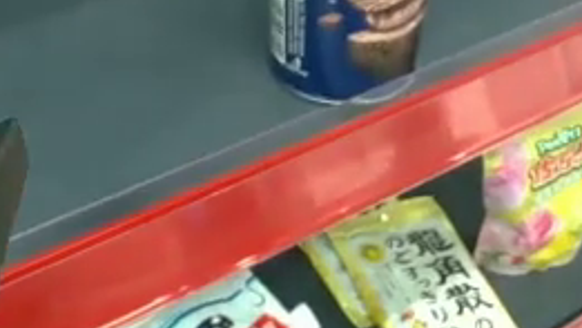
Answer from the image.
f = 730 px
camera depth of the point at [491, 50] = 0.34 m
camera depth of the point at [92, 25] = 0.36 m
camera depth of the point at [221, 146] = 0.29 m
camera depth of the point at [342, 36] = 0.29 m
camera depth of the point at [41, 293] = 0.25 m
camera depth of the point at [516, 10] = 0.36 m
